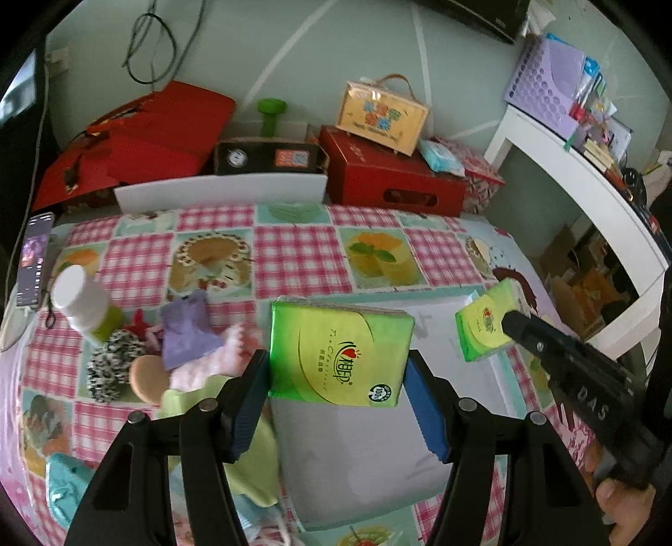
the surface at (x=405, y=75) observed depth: 50.4 centimeters
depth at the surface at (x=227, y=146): 34.4 centimeters
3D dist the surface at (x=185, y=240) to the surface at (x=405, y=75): 67.6 centimeters
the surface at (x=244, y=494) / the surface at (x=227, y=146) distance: 45.4 centimeters
